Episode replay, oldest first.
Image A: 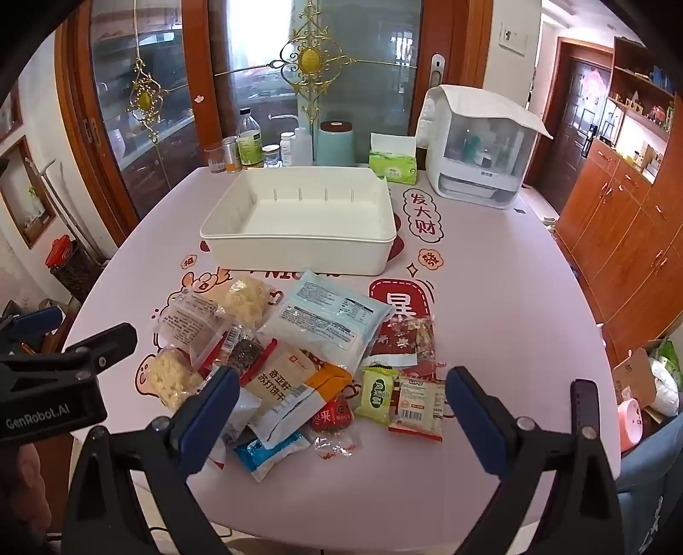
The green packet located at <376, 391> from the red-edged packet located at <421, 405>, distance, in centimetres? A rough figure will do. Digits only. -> 6
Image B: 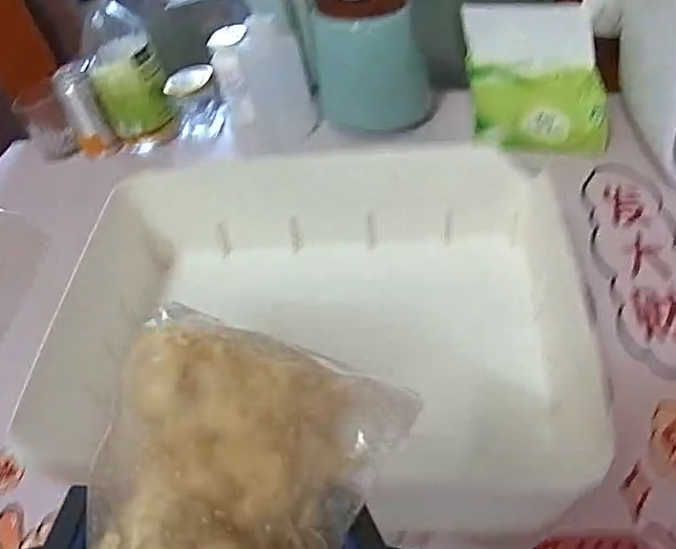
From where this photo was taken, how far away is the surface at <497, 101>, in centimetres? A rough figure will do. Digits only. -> 50
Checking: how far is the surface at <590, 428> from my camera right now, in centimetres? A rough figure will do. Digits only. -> 26
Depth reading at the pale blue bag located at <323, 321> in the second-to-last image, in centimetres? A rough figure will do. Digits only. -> 34
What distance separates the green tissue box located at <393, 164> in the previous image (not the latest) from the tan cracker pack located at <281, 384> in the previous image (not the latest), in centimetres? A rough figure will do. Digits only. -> 58
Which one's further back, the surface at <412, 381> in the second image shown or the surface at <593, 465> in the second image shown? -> surface at <412, 381> in the second image shown
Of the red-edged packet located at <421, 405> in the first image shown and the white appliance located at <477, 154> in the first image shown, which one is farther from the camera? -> white appliance
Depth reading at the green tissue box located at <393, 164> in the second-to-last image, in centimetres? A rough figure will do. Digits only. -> 61
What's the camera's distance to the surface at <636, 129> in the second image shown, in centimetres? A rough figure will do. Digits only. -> 54
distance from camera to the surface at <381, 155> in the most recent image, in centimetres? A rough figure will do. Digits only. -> 41
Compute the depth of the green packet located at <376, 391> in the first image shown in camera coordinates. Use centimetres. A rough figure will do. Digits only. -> 30
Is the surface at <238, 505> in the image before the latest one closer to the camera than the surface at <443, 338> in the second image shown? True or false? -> true
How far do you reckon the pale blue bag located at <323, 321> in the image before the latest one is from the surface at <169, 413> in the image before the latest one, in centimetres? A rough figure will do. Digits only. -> 26
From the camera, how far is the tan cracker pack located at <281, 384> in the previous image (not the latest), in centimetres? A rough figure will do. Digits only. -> 30
